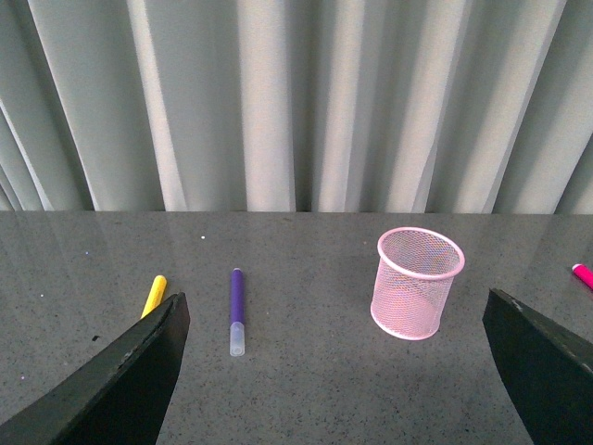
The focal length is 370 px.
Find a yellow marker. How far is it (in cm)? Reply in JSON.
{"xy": [154, 294], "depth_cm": 45.1}
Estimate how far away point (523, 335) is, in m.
0.084
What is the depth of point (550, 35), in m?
0.506
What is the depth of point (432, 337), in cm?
41.2
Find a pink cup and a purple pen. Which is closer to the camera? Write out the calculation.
Pink cup: at (415, 283), depth ≈ 36.5 cm
Purple pen: at (235, 309), depth ≈ 43.6 cm
Compare the depths: 36.5 < 43.6
Closer to the camera: pink cup
